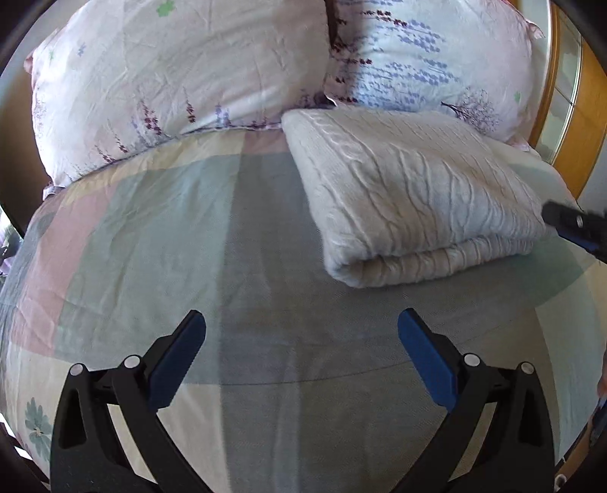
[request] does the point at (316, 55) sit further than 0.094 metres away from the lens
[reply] Yes.
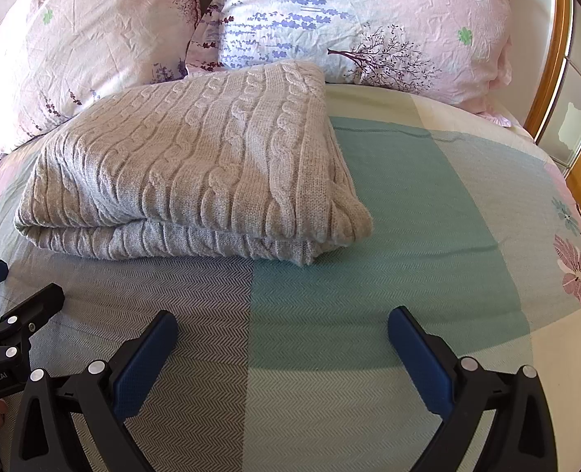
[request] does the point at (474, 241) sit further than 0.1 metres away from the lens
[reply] Yes.
